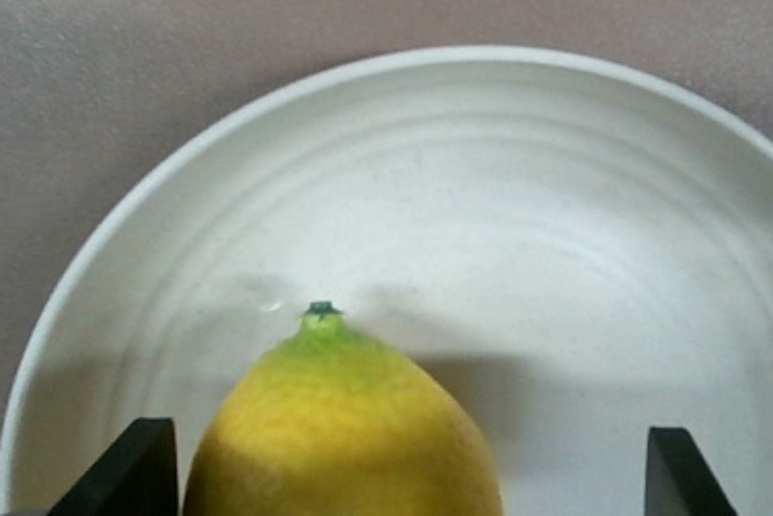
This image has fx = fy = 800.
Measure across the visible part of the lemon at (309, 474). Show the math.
True span ≈ 5.6 cm
Edges: (190, 474), (496, 474)
Span in the image = 496 - 190 = 306 px
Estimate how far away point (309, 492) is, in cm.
13.1
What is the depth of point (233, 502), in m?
0.135
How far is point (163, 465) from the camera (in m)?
0.143
